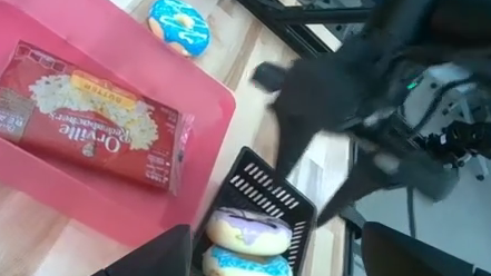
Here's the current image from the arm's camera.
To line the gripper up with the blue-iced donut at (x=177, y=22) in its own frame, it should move 10.1 cm left and 8.2 cm up.
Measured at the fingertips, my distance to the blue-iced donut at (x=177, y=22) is 41.6 cm.
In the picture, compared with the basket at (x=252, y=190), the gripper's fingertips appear lower.
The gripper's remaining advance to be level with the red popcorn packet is 21.6 cm.
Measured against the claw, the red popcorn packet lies left.
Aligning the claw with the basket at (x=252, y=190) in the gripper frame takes 0.7 cm left and 9.8 cm down.
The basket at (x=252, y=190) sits 40.5 cm from the camera.
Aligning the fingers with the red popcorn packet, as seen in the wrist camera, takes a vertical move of 0.2 cm up.
